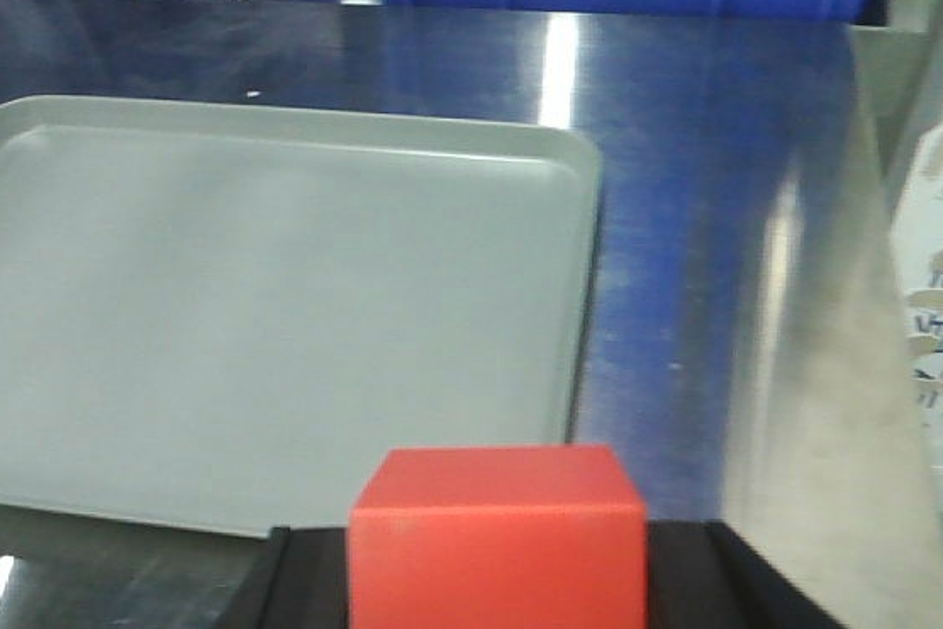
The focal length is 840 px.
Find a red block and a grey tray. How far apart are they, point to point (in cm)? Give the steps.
Red block: at (497, 611), depth ≈ 9.3 cm
Grey tray: at (260, 299), depth ≈ 36.1 cm
Gap across the image ≈ 11.4 cm
Depth gap = 36.1 − 9.3 = 26.8 cm
Total distance = √(gap across the image² + depth gap²) = √(11.4² + 26.8²) = 29.1 cm
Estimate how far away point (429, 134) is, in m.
0.420
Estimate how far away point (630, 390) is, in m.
0.319
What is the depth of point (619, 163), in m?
0.405
